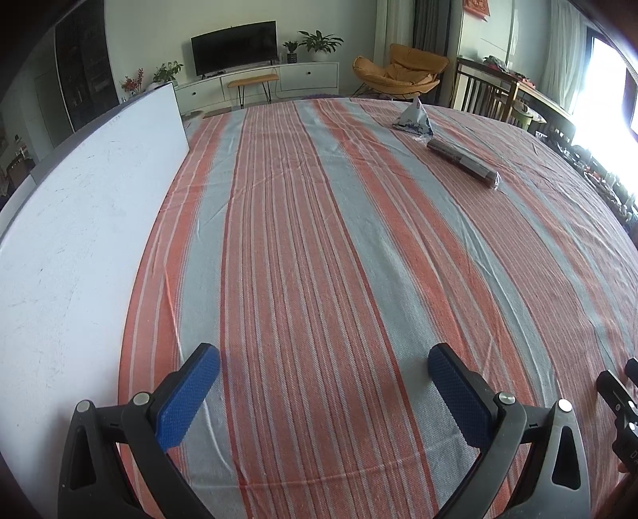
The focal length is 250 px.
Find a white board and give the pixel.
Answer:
(79,223)

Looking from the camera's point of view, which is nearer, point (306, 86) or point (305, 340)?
point (305, 340)

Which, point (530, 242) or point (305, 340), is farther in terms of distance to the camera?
point (530, 242)

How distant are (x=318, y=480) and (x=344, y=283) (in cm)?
10.3

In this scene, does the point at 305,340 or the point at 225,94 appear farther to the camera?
the point at 225,94

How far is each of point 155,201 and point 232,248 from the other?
0.102 metres

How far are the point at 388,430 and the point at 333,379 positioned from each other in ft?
0.117

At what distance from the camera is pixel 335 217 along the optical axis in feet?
0.558

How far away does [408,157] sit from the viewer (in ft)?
0.754

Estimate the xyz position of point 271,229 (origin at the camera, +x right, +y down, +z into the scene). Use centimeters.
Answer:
(-3.5, -3.1, 16.3)

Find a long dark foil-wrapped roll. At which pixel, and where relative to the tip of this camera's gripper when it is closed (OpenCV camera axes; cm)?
[463, 161], offset (15.4, -15.9, 8.7)

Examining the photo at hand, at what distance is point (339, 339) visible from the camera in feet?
0.387

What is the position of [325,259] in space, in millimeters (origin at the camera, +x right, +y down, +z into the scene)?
(2, -9, 148)

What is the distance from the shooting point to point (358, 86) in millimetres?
2075

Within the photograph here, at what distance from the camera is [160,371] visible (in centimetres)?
10.3

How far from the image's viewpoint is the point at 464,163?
217 mm

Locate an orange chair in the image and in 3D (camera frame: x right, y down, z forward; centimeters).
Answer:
[402, 71], at (67.2, -169.8, 145.4)

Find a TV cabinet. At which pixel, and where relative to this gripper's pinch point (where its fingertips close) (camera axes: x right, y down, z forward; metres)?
[302,77], offset (-0.201, -2.029, 1.769)

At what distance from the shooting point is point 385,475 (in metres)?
0.078

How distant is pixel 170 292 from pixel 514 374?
0.213 meters

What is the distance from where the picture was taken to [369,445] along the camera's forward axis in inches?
3.43
